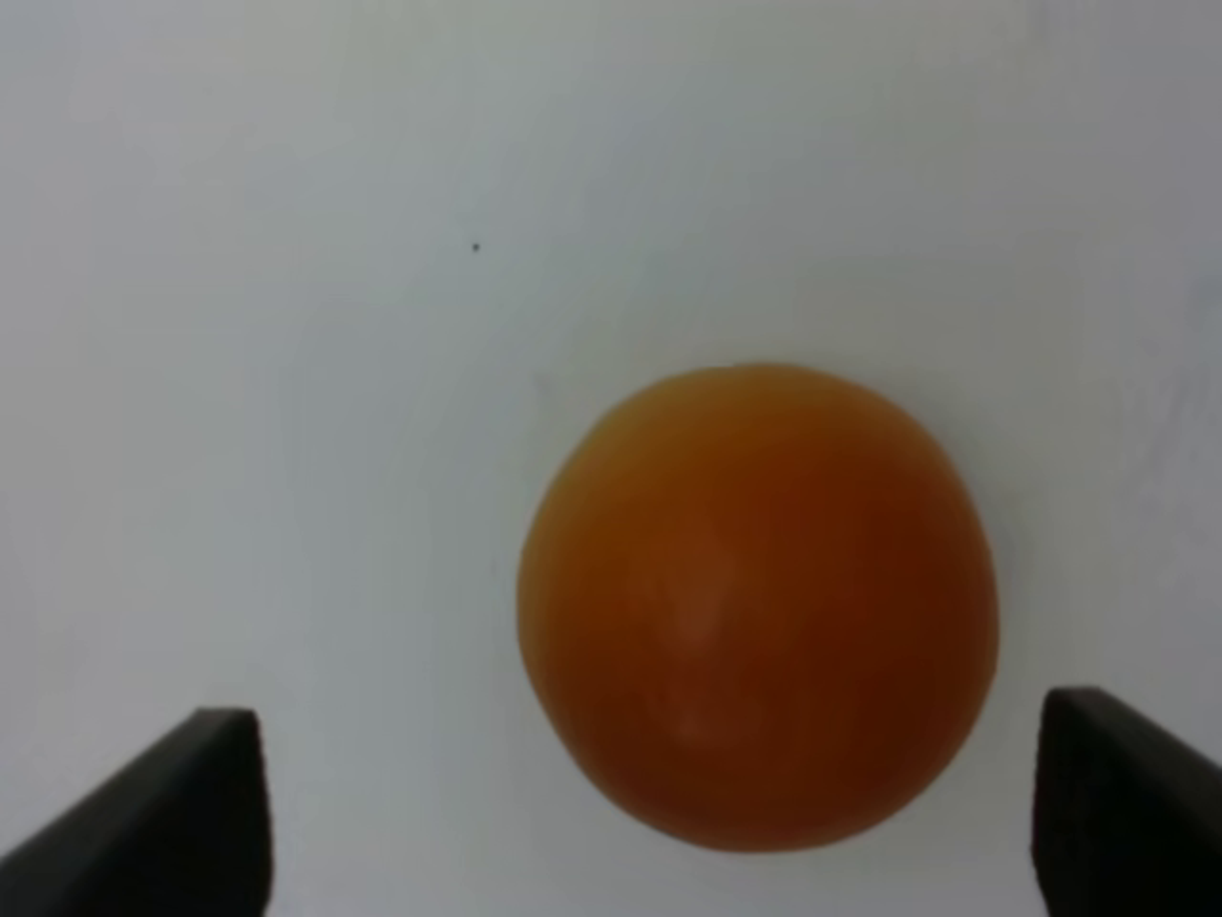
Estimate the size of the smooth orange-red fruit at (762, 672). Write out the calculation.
True size ≈ 6.5 cm
Edge pixels: (732, 367), (780, 848)
Size in the image = √((780 - 732)² + (848 - 367)²) = 483 px
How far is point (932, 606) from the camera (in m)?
0.143
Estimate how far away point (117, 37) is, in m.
0.173
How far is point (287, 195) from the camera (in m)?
0.177
